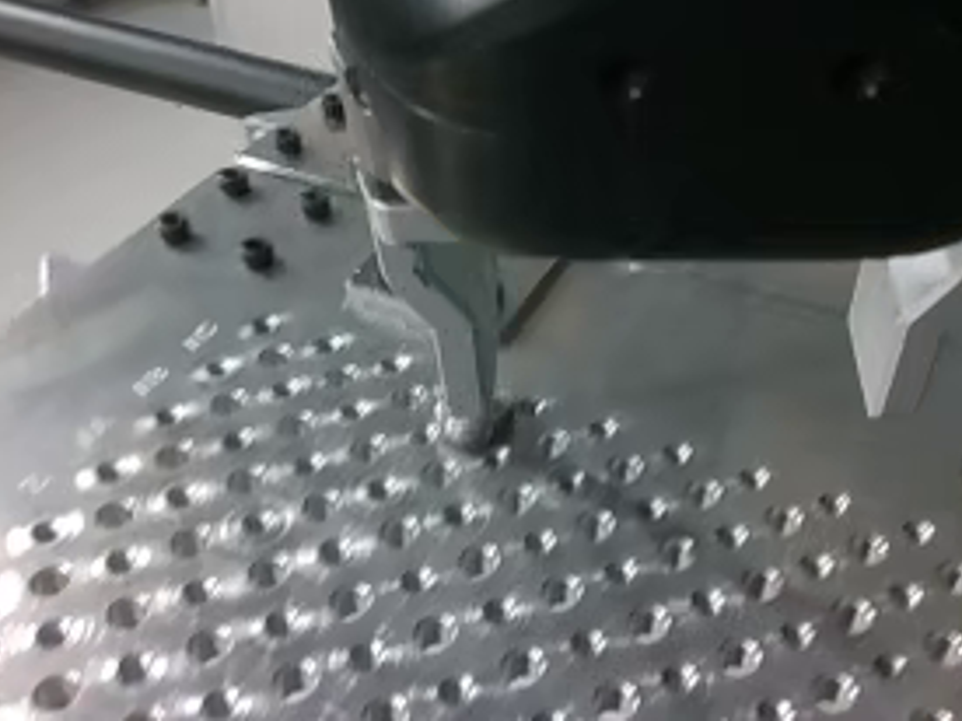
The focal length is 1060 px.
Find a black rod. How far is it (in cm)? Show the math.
Location: (197, 75)
Endpoints: (76, 73), (90, 19)
Size in the image = √((90 − 76)² + (73 − 19)²) = 56 px
Actual size ≈ 2.6 cm
Distance = focal length × actual size / size in the image = 1060 × 2.6 / 56 = 49.2 cm
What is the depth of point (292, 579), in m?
0.230
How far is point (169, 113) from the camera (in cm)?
183.0
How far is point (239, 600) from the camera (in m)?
0.225
